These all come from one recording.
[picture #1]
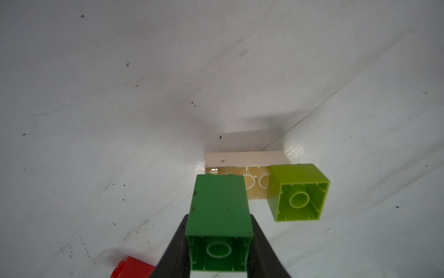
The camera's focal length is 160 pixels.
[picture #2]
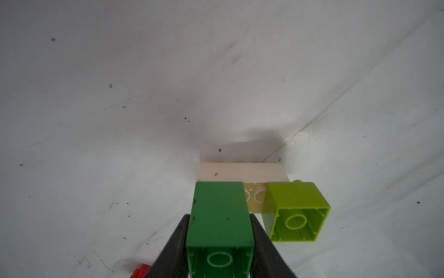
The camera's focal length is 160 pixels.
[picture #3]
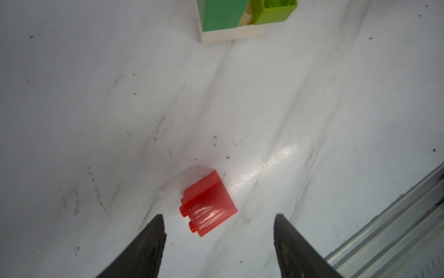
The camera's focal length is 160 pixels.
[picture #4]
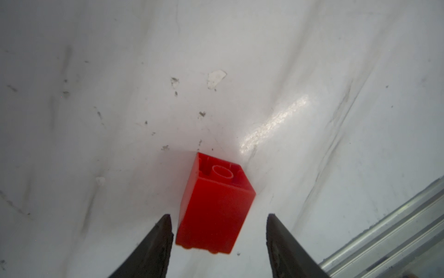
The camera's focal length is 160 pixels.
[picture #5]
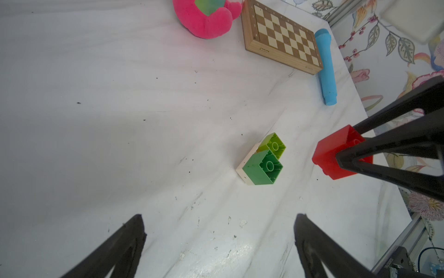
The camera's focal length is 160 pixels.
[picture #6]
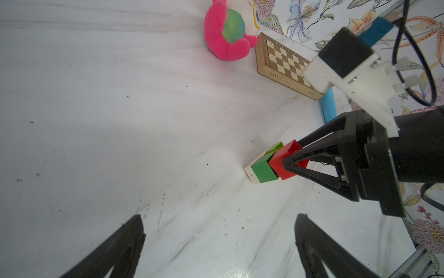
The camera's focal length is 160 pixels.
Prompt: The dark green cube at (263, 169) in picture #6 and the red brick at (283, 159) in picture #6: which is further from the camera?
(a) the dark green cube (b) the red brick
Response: (a) the dark green cube

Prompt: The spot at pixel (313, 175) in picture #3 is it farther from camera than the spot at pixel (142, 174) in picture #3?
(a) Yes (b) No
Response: (a) Yes

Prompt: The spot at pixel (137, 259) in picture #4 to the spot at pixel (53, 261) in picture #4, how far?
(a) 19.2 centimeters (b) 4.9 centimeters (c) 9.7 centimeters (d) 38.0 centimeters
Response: (c) 9.7 centimeters

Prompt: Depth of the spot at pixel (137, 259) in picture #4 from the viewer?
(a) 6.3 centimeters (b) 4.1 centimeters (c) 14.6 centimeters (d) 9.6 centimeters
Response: (a) 6.3 centimeters

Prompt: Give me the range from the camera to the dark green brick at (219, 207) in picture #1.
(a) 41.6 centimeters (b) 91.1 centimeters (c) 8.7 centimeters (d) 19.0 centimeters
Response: (c) 8.7 centimeters

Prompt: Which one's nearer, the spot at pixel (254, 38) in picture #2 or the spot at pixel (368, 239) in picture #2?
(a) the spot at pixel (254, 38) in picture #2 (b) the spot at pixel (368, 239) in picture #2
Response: (a) the spot at pixel (254, 38) in picture #2

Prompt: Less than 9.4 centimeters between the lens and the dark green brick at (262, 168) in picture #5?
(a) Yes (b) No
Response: (b) No

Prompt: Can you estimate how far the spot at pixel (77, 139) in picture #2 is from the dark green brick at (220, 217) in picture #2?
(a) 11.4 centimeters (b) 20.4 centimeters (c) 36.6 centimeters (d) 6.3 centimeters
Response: (a) 11.4 centimeters

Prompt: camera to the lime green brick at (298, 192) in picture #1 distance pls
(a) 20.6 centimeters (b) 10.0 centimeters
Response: (b) 10.0 centimeters

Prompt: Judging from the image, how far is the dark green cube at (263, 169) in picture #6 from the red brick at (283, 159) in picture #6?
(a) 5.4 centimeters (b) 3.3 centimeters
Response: (a) 5.4 centimeters

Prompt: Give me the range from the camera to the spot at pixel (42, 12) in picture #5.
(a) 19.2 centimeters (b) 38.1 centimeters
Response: (a) 19.2 centimeters

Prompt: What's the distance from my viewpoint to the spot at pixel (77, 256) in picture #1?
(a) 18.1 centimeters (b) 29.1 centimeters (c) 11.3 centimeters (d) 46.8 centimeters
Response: (a) 18.1 centimeters

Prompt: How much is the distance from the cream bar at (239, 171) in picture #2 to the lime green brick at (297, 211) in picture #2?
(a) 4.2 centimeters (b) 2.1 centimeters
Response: (a) 4.2 centimeters

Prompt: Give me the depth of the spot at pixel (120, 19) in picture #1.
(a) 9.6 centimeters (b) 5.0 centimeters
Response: (a) 9.6 centimeters

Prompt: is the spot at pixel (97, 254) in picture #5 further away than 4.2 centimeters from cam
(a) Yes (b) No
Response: (a) Yes

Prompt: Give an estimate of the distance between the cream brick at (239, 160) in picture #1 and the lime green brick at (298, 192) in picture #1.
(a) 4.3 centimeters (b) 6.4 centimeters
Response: (a) 4.3 centimeters

